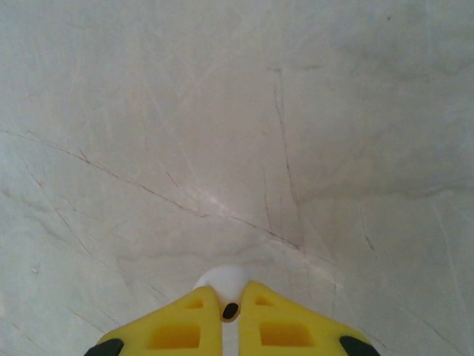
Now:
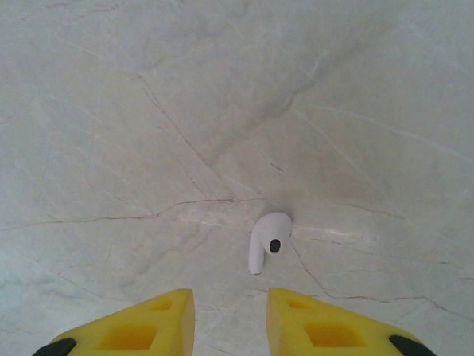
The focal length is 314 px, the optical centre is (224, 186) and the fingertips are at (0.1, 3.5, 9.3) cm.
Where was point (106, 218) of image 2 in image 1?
[143, 187]
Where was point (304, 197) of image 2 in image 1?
[379, 287]
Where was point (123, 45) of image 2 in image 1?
[282, 26]
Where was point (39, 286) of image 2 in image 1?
[28, 208]
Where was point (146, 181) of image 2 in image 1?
[214, 177]
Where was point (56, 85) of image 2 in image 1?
[170, 23]
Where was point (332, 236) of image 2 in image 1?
[384, 334]
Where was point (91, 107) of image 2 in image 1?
[197, 69]
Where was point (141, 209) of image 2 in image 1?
[188, 200]
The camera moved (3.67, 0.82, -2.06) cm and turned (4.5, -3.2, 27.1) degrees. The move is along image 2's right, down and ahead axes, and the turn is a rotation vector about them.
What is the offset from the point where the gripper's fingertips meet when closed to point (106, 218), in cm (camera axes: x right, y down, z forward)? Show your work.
In image 1: (143, 187)
Lens distortion: small
With the camera's turn undone = (143, 187) rotated by (-4.5, 3.2, -27.1) degrees = (175, 243)
Shift in x = 175 - 106 = 69 px
Pixels from centre = 175 - 224 = -49 px
Depth = (focal length × move right - pixels from centre × move ahead) / shift = (314 × 3.67 - (-49) × (-2.06)) / 69 = (1152.38 - 100.94) / 69 = 1051.44 / 69 = 15.2 cm
Right of the camera = (x - centre x) × depth / focal length = (106 - 224) × 15.2 / 314 = -5.7 cm
Down from the camera = (y - centre y) × depth / focal length = (218 - 186) × 15.2 / 314 = 1.5 cm
From the fingertips = (right, down, depth) - fingertips = (-5.7, 1.5, 15.2) - (0.1, 3.5, 9.3) = (-5.8, -2.0, 5.9) cm
Is that point where the fingertips would close? no
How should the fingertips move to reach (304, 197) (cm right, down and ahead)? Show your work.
In image 1: (379, 287)
Lens distortion: small
With the camera's turn undone = (379, 287) rotated by (-4.5, 3.2, -27.1) degrees = (441, 226)
Shift in x = 441 - 304 = 137 px
Pixels from centre = 441 - 224 = 217 px
Depth = (focal length × move right - pixels from centre × move ahead) / shift = (314 × 3.67 - 217 × (-2.06)) / 137 = (1152.38 - (-447.02)) / 137 = 1599.4 / 137 = 11.7 cm
Right of the camera = (x - centre x) × depth / focal length = (304 - 224) × 11.7 / 314 = 3.0 cm
Down from the camera = (y - centre y) × depth / focal length = (197 - 186) × 11.7 / 314 = 0.4 cm
From the fingertips = (right, down, depth) - fingertips = (3.0, 0.4, 11.7) - (0.1, 3.5, 9.3) = (2.9, -3.1, 2.4) cm
Is that point where the fingertips would close? no
